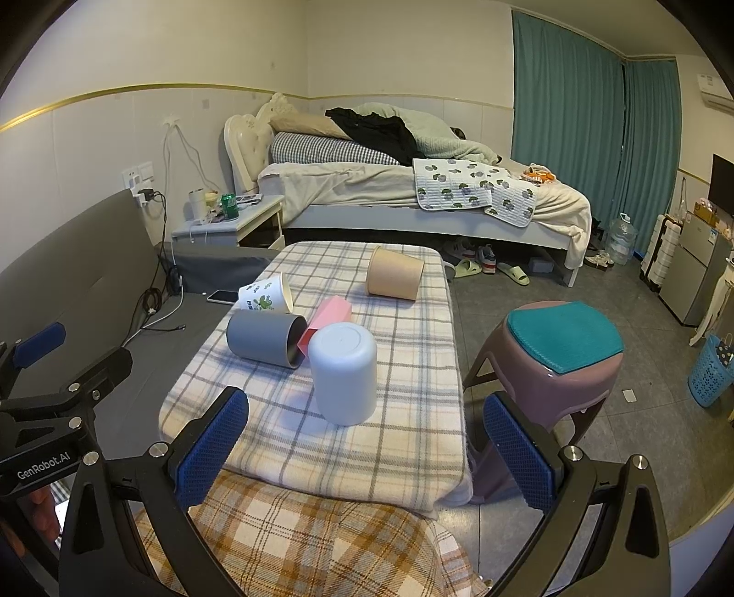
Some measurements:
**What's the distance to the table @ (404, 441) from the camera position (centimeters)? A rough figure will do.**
28

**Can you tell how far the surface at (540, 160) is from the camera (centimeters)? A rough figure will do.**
230

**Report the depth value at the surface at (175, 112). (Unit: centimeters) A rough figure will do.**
84

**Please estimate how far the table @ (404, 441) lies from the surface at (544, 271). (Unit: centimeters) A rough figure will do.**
181

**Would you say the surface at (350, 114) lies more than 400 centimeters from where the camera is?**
no

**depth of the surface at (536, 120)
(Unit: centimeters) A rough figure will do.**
205

